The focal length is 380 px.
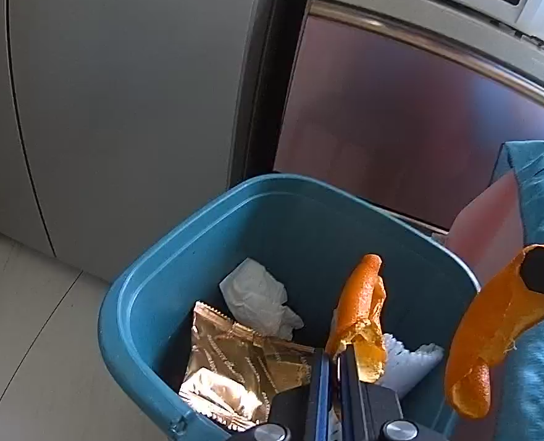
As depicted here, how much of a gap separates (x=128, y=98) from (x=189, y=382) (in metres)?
0.51

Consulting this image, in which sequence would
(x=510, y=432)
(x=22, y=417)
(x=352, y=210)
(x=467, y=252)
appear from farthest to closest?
(x=22, y=417)
(x=467, y=252)
(x=352, y=210)
(x=510, y=432)

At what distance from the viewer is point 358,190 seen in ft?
2.18

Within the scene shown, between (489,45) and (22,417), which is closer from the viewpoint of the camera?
(489,45)

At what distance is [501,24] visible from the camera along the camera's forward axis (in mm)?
539

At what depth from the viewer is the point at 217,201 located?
0.819 feet

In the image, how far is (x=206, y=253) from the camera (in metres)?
0.26

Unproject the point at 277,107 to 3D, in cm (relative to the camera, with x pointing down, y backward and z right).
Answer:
(-19.4, -63.5, 0.6)

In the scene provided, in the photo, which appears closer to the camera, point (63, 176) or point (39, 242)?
point (63, 176)

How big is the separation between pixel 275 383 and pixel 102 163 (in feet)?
1.89

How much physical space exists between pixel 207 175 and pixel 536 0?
659 mm

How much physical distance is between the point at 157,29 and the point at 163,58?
0.05 meters

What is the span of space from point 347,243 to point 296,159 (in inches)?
15.83

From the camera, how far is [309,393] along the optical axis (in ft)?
0.30

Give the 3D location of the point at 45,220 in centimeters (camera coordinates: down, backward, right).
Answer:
(-1.5, -84.6, -58.0)

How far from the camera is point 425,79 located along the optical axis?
0.50 m

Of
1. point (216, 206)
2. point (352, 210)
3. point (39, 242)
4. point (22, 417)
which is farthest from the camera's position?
point (39, 242)

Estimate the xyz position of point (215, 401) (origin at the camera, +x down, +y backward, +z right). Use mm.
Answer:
(99, -193, -34)

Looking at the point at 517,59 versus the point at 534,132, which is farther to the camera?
the point at 534,132

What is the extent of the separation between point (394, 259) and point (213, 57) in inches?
15.04

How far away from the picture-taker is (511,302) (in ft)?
0.42

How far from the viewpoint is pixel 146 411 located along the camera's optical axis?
14.3cm

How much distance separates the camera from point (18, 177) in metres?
0.78
